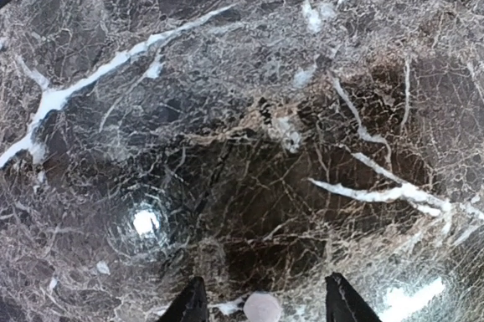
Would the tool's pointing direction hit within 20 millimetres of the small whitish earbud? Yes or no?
no
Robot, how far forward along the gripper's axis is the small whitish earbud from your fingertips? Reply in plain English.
Counting only the direction the gripper points, the small whitish earbud is ahead of the jaw tips by 9 millimetres.
